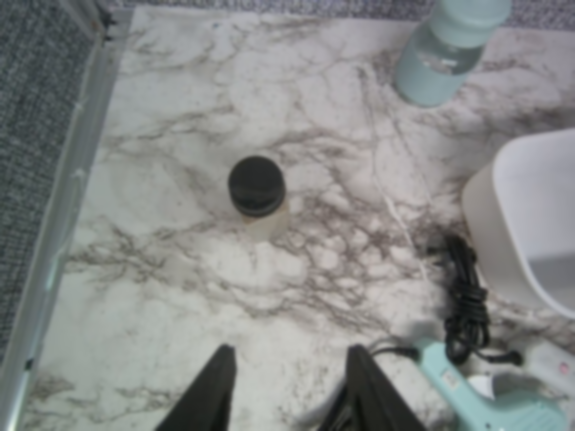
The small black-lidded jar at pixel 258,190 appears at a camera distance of 17.7 cm.
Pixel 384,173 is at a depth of 29.6 cm.
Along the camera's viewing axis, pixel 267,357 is 24.3 cm out.
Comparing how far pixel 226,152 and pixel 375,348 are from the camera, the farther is pixel 226,152.
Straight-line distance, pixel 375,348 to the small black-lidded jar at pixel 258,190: 19.6 cm.
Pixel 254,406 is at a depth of 23.2 cm.
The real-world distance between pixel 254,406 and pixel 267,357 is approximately 4.2 cm.
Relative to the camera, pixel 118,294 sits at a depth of 25.6 cm.
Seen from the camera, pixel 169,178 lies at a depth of 29.0 cm.
